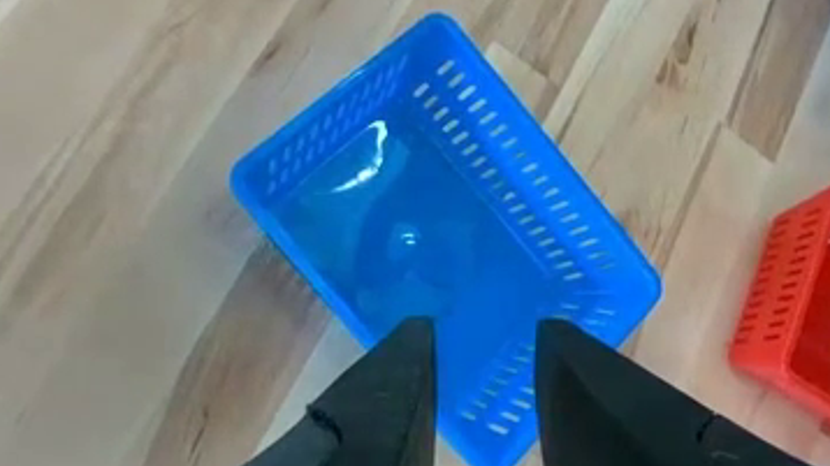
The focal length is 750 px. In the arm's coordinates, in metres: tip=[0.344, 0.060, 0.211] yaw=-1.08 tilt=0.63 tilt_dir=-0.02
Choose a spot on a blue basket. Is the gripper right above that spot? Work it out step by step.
Blue basket: at (437, 253)
Going straight down, the gripper lands at: (281, 364)
Offset right in the picture ≈ 0.071 m
Offset up in the picture ≈ 0.050 m
Picture right, in the arm's axes = (cos(yaw), sin(yaw)) = (cos(-1.08), sin(-1.08)) = (0.471, -0.882)
Picture up, in the arm's axes = (-sin(yaw), cos(yaw)) = (0.882, 0.471)
Move = offset right × picture right + offset up × picture up = 0.071 × (0.471, -0.882) + 0.050 × (0.882, 0.471) = (0.078, -0.039) m
Goal = tip + move = (0.344, 0.060) + (0.078, -0.039) = (0.422, 0.021) m
Distance to move = √(0.078² + (-0.039)²) = 0.087 m
Lined up (within 0.02 m)? 0.087 ≥ 0.02, so no
